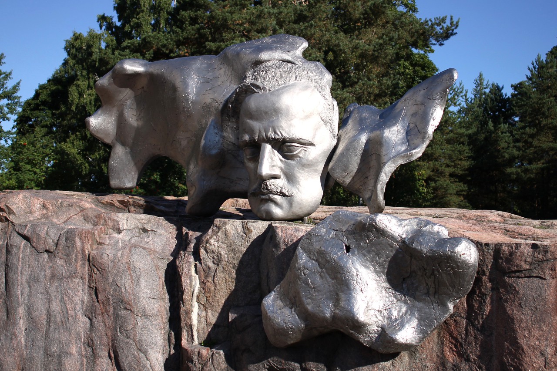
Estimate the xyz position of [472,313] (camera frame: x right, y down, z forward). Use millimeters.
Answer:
(824, 543, 2250)

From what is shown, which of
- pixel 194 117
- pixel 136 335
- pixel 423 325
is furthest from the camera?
pixel 194 117

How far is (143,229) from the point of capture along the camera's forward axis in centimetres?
344

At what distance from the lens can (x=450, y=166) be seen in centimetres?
1281

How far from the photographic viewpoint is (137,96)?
13.0 feet

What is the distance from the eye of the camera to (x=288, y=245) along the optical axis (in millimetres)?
2635

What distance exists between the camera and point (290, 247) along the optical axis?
103 inches

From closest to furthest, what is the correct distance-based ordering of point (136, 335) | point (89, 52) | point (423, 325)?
point (423, 325) → point (136, 335) → point (89, 52)

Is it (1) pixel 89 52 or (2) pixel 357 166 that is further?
(1) pixel 89 52

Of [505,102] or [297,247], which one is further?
[505,102]

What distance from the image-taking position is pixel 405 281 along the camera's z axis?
2.27m

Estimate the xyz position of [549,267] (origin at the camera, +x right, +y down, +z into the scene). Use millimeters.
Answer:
(1067, 322, 2082)

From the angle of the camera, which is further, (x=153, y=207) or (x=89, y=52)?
(x=89, y=52)

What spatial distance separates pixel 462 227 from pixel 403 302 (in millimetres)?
810

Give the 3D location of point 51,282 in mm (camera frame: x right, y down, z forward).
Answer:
(-1395, 597, 3250)

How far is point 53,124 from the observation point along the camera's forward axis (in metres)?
12.8

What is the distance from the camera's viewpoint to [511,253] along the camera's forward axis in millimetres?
2145

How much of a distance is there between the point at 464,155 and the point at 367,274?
11.1 meters

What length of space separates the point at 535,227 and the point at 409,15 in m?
10.2

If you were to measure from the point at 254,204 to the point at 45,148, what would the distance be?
1035cm

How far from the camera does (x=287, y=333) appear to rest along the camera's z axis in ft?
7.79

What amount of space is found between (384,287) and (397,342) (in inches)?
9.3

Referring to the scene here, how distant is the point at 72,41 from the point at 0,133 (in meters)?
2.59
